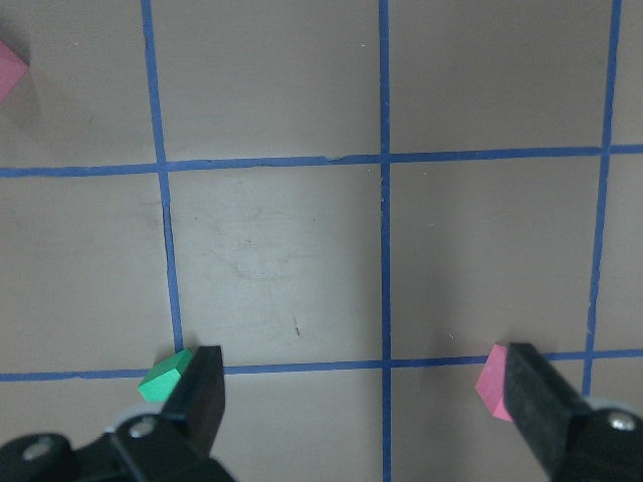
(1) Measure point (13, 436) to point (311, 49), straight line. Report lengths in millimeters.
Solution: 567 millimeters.
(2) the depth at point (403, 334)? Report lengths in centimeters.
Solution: 54.4 centimeters.
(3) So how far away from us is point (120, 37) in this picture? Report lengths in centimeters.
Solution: 47.7 centimeters.
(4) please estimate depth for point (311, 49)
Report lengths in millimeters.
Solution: 483 millimeters.
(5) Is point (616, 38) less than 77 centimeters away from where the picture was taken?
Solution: Yes.
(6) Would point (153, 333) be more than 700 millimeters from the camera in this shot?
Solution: No.
